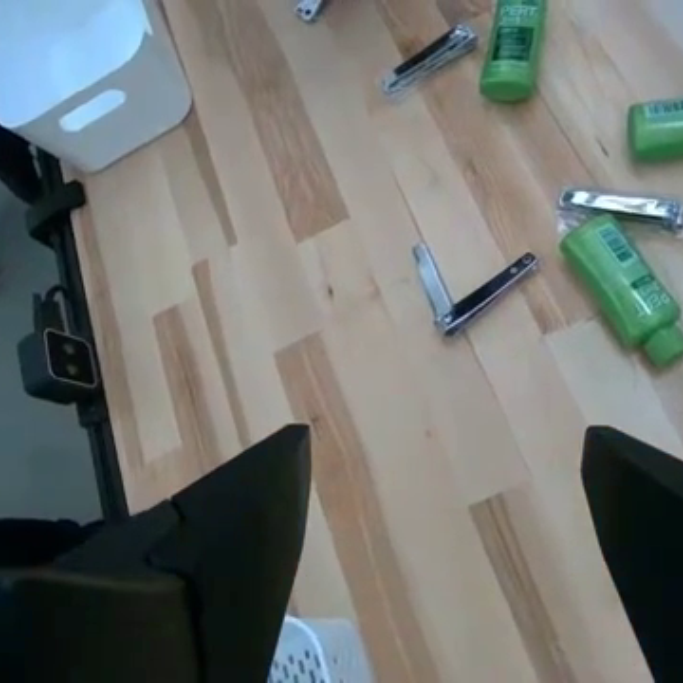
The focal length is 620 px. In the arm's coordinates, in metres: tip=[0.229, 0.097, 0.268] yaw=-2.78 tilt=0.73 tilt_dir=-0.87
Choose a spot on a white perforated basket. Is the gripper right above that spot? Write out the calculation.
White perforated basket: at (319, 653)
Spot straight below the gripper: (544, 523)
Gap right in the picture ≈ -0.126 m
Gap up in the picture ≈ -0.071 m
Picture right, in the arm's axes = (cos(yaw), sin(yaw)) = (cos(-2.78), sin(-2.78)) = (-0.935, -0.354)
Picture up, in the arm's axes = (-sin(yaw), cos(yaw)) = (0.354, -0.935)
Move = gap right × picture right + gap up × picture up = -0.126 × (-0.935, -0.354) + (-0.071) × (0.354, -0.935) = (0.093, 0.111) m
Goal = tip + move = (0.229, 0.097) + (0.093, 0.111) = (0.322, 0.208) m
Distance to move = √(0.093² + 0.111²) = 0.145 m
Lined up (within 0.02 m)? 0.145 ≥ 0.02, so no
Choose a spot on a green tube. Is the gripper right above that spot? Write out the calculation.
Green tube: at (640, 306)
Spot straight below the gripper: (544, 523)
Gap right in the picture ≈ 0.066 m
Gap up in the picture ≈ 0.120 m
Picture right, in the arm's axes = (cos(yaw), sin(yaw)) = (cos(-2.78), sin(-2.78)) = (-0.935, -0.354)
Picture up, in the arm's axes = (-sin(yaw), cos(yaw)) = (0.354, -0.935)
Move = gap right × picture right + gap up × picture up = 0.066 × (-0.935, -0.354) + 0.120 × (0.354, -0.935) = (-0.019, -0.136) m
Goal = tip + move = (0.229, 0.097) + (-0.019, -0.136) = (0.210, -0.039) m
Distance to move = √((-0.019)² + (-0.136)²) = 0.137 m
Lined up (within 0.02 m)? 0.137 ≥ 0.02, so no
